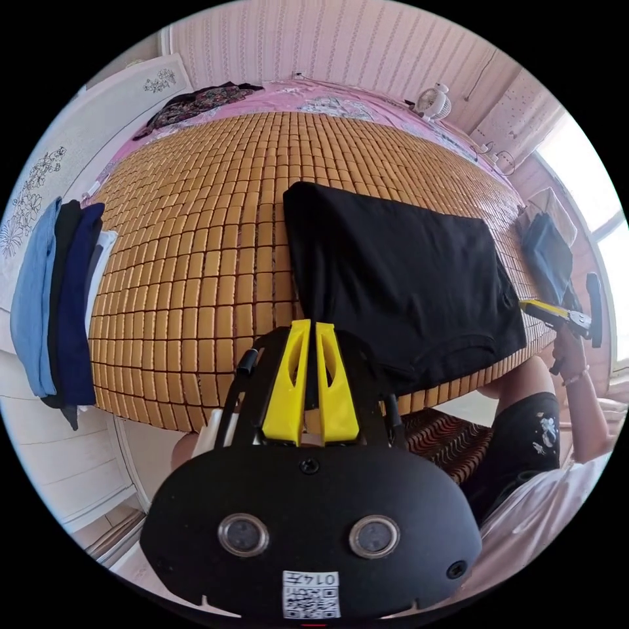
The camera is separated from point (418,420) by four hundred forty-seven millimetres.
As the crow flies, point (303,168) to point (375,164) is one hundred eighty-one millimetres.
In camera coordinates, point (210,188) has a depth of two hundred fifty-eight millimetres.
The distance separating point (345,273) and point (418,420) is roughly four hundred ninety millimetres.
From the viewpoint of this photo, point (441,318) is two hundred forty-four millimetres away.
